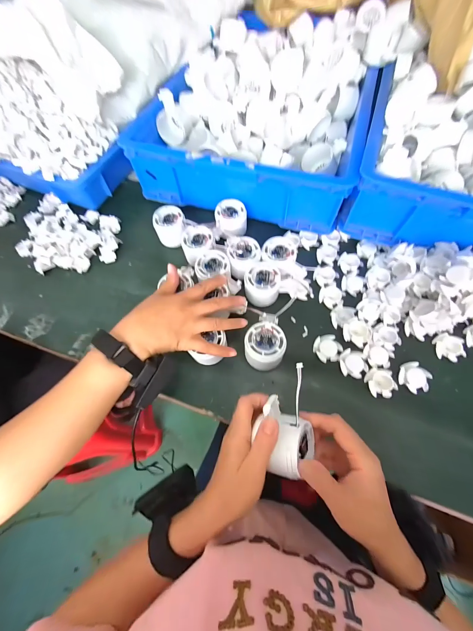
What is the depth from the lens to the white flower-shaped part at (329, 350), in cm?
40.4
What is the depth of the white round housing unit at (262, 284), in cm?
43.6
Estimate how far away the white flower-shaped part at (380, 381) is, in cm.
37.8
